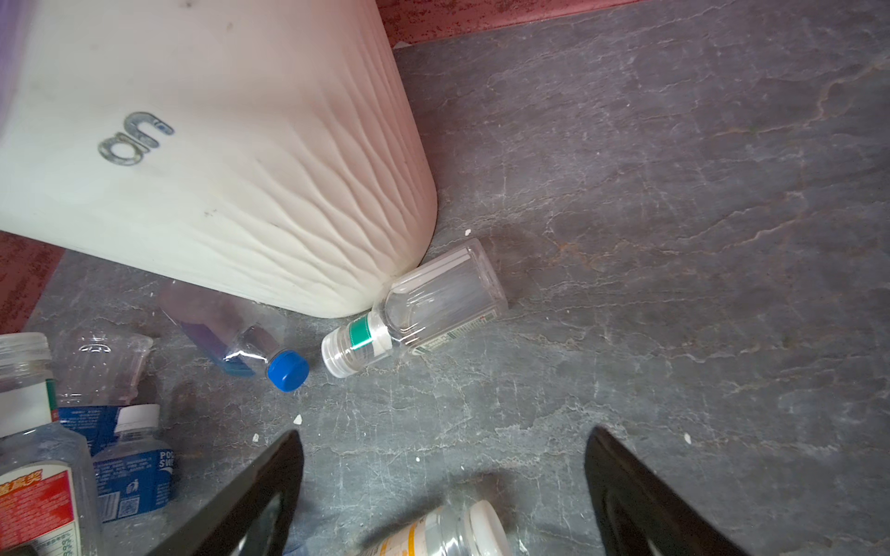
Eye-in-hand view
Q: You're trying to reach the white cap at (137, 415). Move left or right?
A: left
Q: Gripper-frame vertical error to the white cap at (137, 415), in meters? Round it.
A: down 0.17 m
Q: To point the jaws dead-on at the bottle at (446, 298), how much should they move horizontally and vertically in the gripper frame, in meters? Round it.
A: right 0.01 m; down 0.04 m
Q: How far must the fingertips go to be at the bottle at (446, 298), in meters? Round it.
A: 0.15 m
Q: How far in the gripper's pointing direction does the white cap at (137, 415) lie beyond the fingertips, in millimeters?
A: 154 mm
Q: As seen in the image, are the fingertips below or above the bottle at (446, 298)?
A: below
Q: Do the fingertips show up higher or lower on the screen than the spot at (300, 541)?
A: higher
